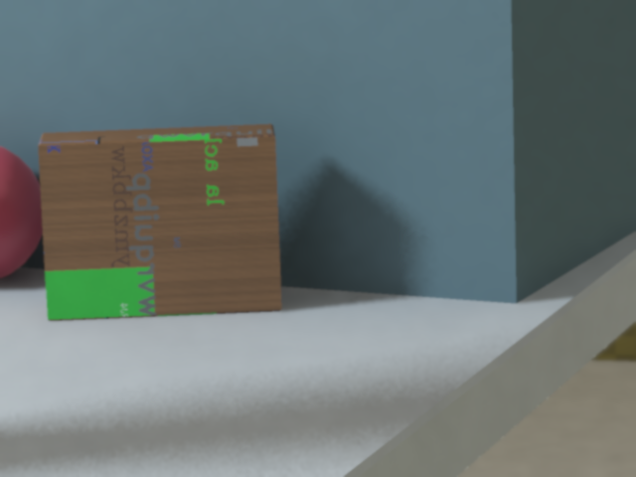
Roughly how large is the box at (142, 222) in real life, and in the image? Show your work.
Physical size ~ 8.7 cm
Edge pixels: (43, 227), (277, 217)
Size in the image = sqrt((277 - 43)**2 + (227 - 217)**2) = 234 px
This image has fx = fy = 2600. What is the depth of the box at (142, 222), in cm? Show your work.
Distance from the camera = focal length * physical size / size in the image = 2600 * 8.7 / 234 = 96.7 cm
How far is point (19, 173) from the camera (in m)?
1.026
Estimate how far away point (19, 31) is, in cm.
104.7
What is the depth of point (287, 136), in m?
1.005
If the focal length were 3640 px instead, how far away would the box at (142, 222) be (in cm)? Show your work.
Distance from the camera = focal length * physical size / size in the image = 3640 * 8.7 / 234 = 135.3 cm
